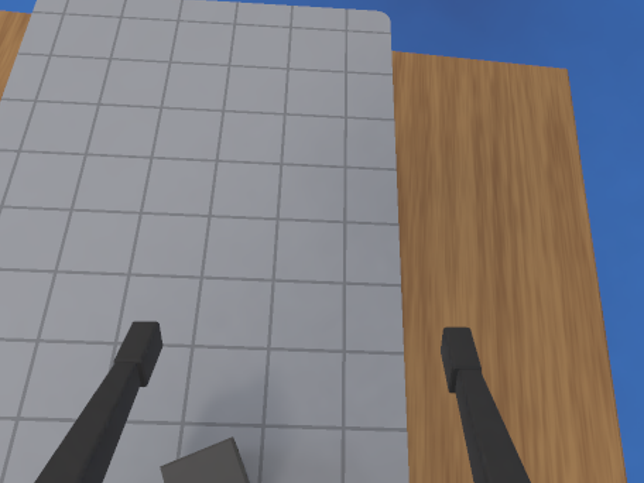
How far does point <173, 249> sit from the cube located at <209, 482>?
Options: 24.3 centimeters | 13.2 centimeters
13.2 centimeters

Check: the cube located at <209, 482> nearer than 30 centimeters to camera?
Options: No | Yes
Yes

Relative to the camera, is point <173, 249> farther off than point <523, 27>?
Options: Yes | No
No

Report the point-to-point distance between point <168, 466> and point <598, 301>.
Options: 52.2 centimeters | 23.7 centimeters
23.7 centimeters

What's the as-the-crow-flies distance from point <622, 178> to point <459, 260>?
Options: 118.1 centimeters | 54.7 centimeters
118.1 centimeters

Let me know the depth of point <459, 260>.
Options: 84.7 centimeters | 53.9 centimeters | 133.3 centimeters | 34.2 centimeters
34.2 centimeters

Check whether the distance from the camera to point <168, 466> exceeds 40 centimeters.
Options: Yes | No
No

